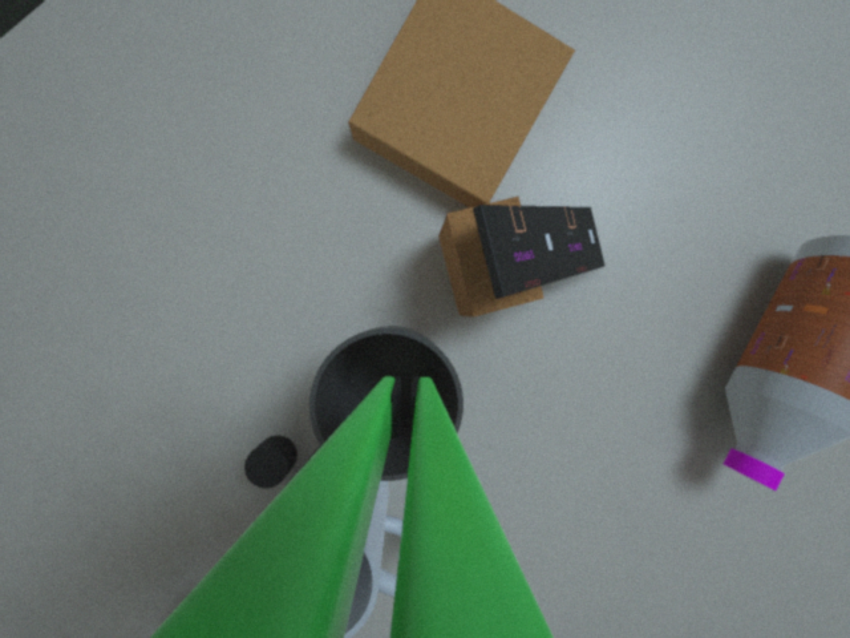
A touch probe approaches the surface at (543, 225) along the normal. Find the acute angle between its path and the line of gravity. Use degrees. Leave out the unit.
43

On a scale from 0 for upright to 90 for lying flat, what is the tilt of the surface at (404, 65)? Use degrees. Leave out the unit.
90

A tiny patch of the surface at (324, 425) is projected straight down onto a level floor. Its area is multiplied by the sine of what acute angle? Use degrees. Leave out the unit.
1

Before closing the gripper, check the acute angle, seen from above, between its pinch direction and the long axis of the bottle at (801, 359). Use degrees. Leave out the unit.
63

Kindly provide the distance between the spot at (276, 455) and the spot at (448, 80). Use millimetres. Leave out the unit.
276

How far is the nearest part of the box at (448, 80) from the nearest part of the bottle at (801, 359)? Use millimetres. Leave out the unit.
210

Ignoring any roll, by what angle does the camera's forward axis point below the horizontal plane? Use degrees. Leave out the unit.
87

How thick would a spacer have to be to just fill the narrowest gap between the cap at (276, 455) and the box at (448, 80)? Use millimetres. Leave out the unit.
214

